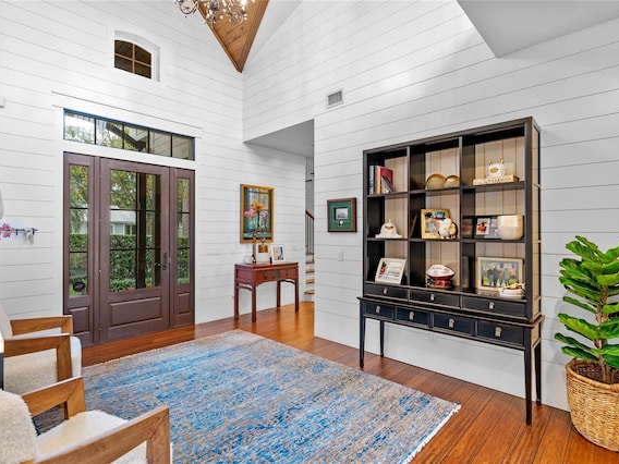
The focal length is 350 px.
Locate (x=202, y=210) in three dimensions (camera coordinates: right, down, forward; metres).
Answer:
(-1.59, -0.31, 5.25)

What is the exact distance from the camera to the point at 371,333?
3959 millimetres

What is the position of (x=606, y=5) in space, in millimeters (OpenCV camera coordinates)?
(1995, -1519, 2370)

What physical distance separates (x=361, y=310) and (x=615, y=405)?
6.44 feet

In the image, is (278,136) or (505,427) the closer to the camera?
(505,427)

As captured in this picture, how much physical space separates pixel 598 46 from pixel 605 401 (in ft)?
8.06

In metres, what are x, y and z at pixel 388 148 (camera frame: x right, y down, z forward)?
(0.76, -0.80, 3.42)

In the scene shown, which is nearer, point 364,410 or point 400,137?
point 364,410

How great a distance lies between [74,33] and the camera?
4122mm

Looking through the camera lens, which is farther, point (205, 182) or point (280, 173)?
point (280, 173)

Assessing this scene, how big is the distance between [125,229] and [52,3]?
2.63 metres

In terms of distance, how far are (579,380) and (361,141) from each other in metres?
2.91

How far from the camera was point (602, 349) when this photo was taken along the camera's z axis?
2.19 meters

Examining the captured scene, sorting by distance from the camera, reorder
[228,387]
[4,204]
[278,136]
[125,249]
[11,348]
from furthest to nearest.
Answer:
[278,136] → [125,249] → [4,204] → [228,387] → [11,348]

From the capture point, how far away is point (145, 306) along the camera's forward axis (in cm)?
470

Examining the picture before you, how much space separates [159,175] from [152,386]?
282cm

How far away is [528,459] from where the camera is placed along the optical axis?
2131 millimetres

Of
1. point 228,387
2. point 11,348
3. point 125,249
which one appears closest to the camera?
point 11,348

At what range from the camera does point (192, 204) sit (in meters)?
5.17

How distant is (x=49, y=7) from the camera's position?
3.96m

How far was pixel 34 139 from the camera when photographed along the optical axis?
3.82 m

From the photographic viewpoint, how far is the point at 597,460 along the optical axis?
211cm

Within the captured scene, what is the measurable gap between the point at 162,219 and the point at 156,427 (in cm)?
381
